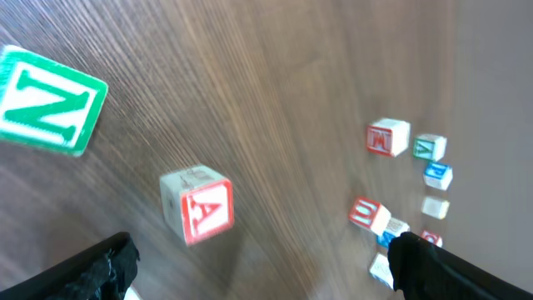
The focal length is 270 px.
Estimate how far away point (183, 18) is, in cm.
14.2
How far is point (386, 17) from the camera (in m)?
0.266
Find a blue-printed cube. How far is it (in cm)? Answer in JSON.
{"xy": [437, 174], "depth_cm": 42.8}
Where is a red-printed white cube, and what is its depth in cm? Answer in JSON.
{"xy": [369, 215], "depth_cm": 29.4}
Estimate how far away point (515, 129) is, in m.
0.401
